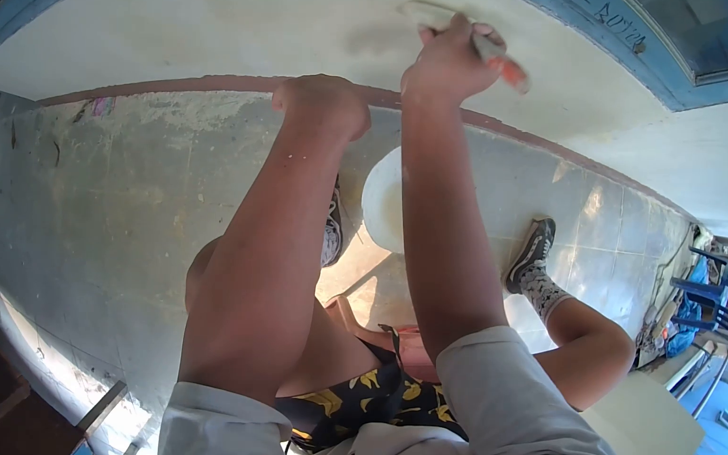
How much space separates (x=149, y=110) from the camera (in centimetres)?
59.1

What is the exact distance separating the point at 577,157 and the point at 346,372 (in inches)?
34.35

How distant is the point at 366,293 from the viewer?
0.73 m

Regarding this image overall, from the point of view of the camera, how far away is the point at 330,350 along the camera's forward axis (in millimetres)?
314

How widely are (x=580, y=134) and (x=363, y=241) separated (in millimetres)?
614

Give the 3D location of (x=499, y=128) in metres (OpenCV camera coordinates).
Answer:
(0.361, -0.261, 0.685)

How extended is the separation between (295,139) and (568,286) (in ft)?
3.37

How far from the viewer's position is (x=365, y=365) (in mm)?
356

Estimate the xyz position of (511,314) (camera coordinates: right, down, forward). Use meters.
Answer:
(0.471, 0.277, 0.815)

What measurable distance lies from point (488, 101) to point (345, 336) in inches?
20.22

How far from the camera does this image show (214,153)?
637mm

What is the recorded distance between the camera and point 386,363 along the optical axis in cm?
41.2

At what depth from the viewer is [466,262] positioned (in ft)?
0.77

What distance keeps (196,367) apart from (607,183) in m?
1.24

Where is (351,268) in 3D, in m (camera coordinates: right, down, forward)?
(-0.031, 0.100, 0.714)

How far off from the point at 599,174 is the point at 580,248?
0.28 m

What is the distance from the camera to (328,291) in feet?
2.33

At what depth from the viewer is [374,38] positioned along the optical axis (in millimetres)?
373
